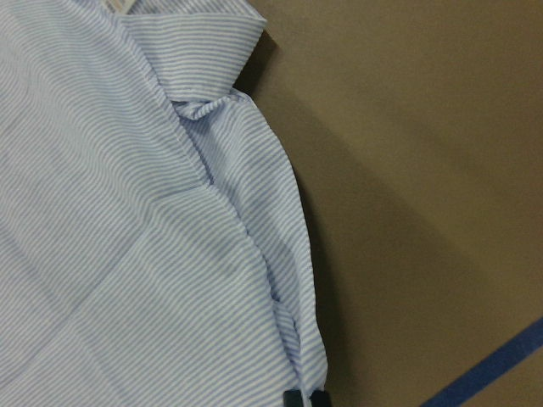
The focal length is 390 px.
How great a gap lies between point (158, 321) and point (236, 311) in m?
0.044

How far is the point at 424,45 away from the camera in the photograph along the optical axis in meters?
0.189

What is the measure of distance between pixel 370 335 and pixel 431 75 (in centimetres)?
13.0

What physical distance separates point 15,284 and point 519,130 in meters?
0.283

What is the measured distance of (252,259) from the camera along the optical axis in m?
0.184

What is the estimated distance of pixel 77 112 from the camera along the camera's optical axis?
21.7 centimetres

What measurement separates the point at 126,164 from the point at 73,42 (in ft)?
0.288

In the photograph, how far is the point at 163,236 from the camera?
19.4 centimetres

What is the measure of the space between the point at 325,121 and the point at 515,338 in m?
0.134

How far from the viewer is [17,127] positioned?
24.0 centimetres

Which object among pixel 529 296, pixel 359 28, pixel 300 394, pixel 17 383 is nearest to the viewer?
pixel 300 394

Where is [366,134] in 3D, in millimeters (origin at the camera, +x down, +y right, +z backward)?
(-34, 47, -195)

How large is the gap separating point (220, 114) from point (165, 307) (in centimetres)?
10.2

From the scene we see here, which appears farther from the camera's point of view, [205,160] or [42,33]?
[42,33]

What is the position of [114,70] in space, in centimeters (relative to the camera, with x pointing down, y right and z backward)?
(-7.4, -8.9, -21.9)

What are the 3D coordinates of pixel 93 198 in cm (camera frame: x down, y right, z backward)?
(-0.2, -9.7, -21.3)

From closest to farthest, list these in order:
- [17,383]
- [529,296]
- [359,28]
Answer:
[529,296] → [359,28] → [17,383]

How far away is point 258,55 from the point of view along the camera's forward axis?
0.211m

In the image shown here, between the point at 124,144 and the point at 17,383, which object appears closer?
the point at 124,144

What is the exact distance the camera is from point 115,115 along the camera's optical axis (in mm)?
212

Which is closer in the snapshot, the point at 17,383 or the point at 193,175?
the point at 193,175

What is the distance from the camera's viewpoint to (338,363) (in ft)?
0.643

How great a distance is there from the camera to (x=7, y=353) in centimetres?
22.9
